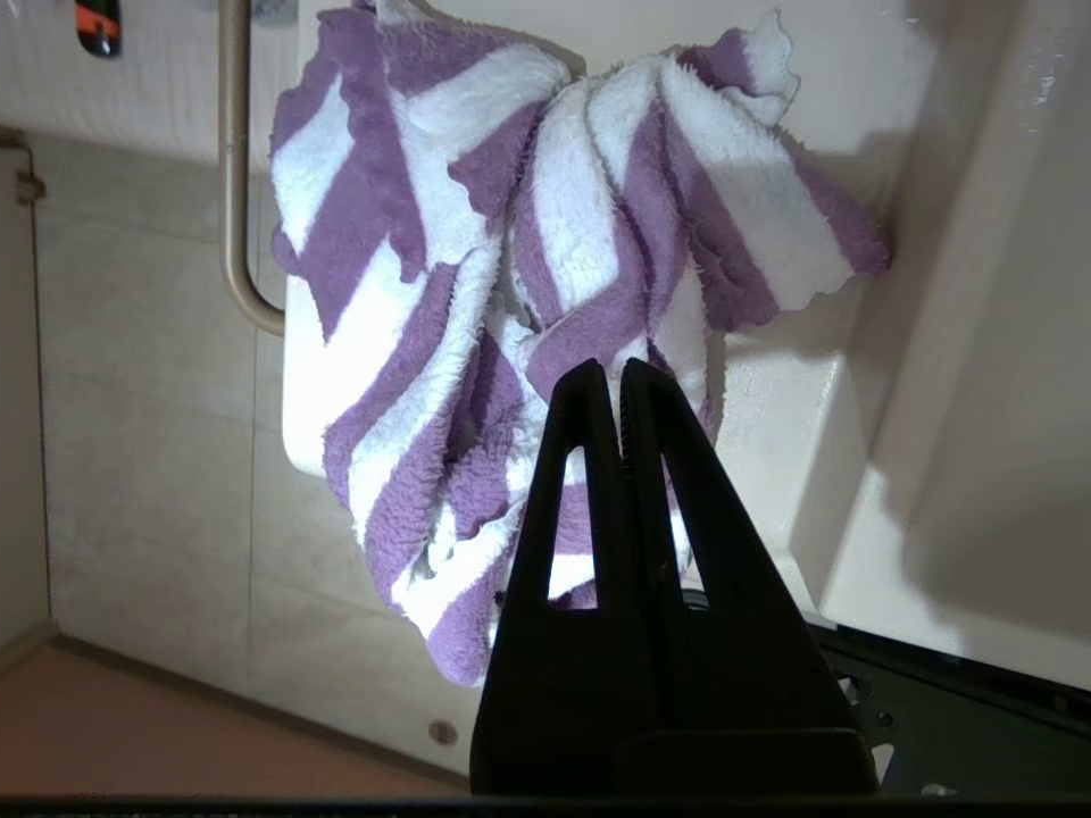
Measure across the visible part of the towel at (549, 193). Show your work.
Physical size ≈ 22.7 cm
Endpoints: (290, 459), (695, 45)
Size in pixels = √((695 - 290)² + (459 - 45)²) = 579 px
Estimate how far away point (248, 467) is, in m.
1.409
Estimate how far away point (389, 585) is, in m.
0.264
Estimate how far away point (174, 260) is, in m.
1.332
